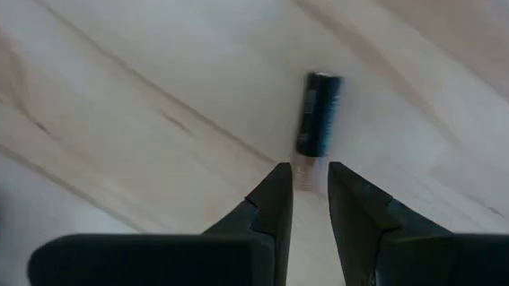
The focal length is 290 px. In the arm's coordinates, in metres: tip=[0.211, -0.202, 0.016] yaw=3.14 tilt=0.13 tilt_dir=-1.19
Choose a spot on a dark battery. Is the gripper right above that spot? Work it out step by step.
Dark battery: pixel (322, 82)
Spot straight below the gripper: (306, 157)
Error right in the picture ≈ 0.005 m
Error up in the picture ≈ 0.034 m
Picture right, in the arm's axes = (cos(yaw), sin(yaw)) = (cos(3.14), sin(3.14)) = (-1.000, 0.002)
Picture up, in the arm's axes = (-sin(yaw), cos(yaw)) = (-0.002, -1.000)
Move = error right * picture right + error up * picture up = 0.005 * (-1.000, 0.002) + 0.034 * (-0.002, -1.000) = (-0.005, -0.034) m
New position = tip + move = (0.211, -0.202) + (-0.005, -0.034) = (0.206, -0.236) m
Length of the move = sqrt((-0.005)^2 + (-0.034)^2) = 0.034 m
Lined up (within 0.02 m)? 0.034 >= 0.02, so no
